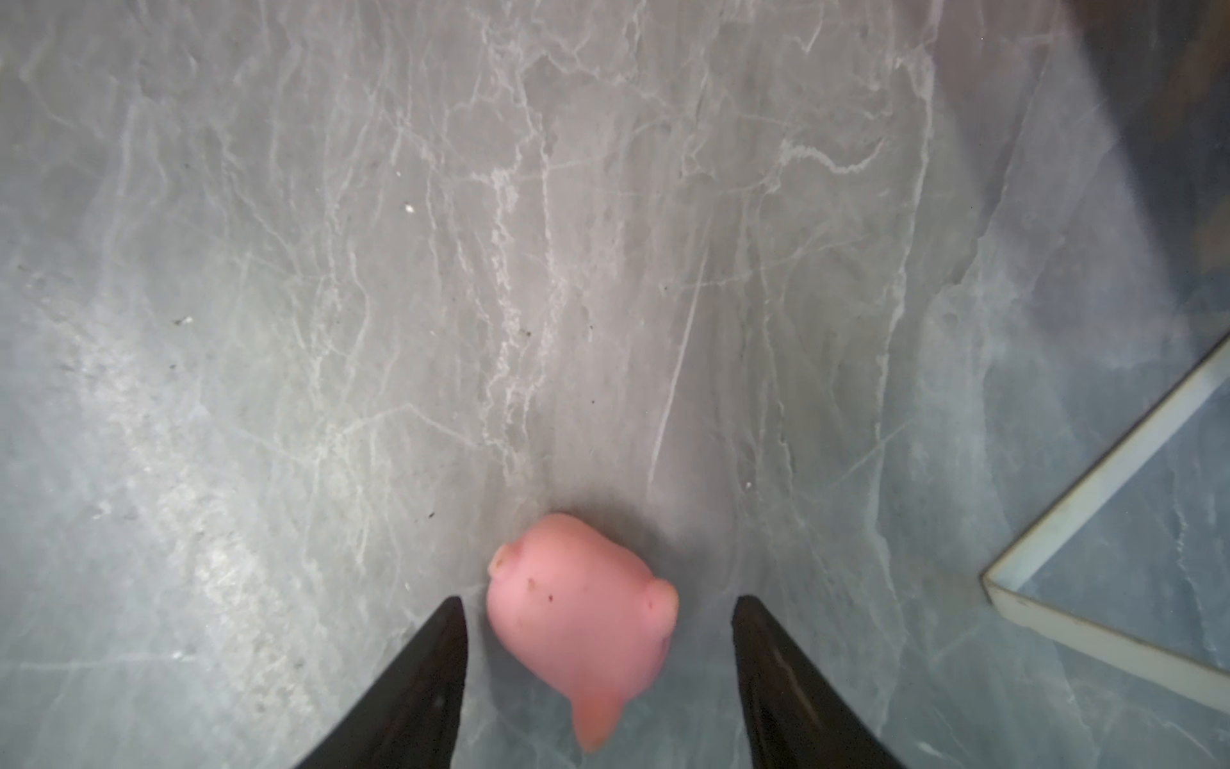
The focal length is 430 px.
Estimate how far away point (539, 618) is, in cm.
8.7
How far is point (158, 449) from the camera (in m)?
0.092
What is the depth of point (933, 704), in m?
0.141
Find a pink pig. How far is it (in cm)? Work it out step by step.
Location: (583, 612)
Edge pixels: (526, 533), (644, 689)
Size in pixels = sqrt((644 - 526)^2 + (689 - 533)^2) = 196 px
Physical size: about 4.0 cm
Depth = focal length * physical size / size in pixels = 430 * 4.0 / 196 = 8.8 cm
